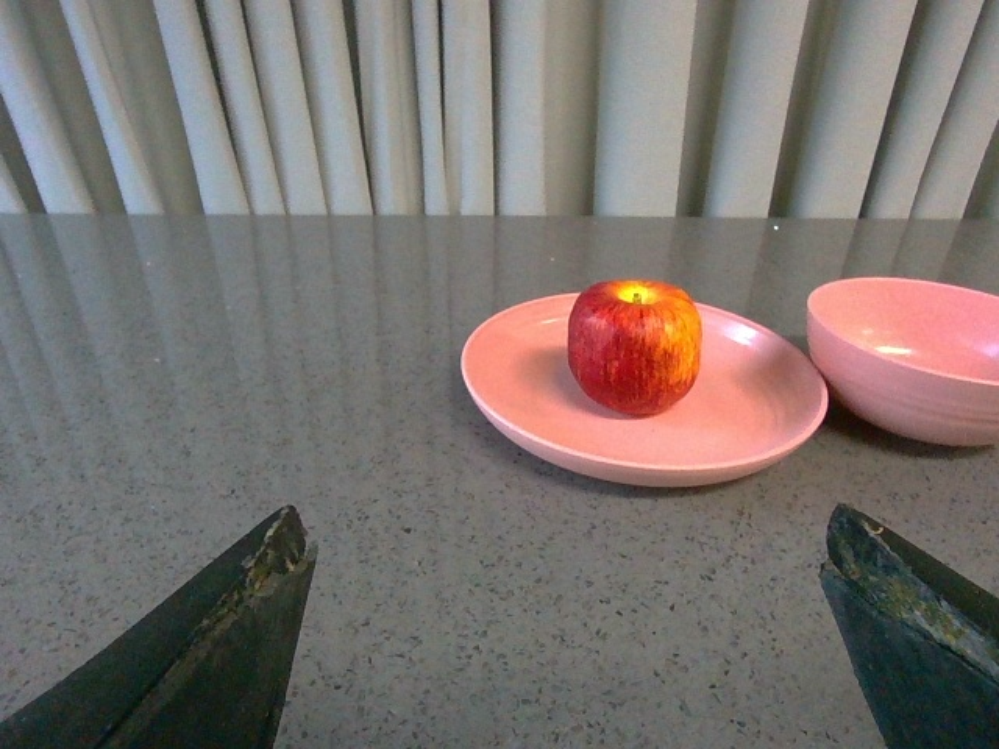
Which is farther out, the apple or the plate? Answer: The plate
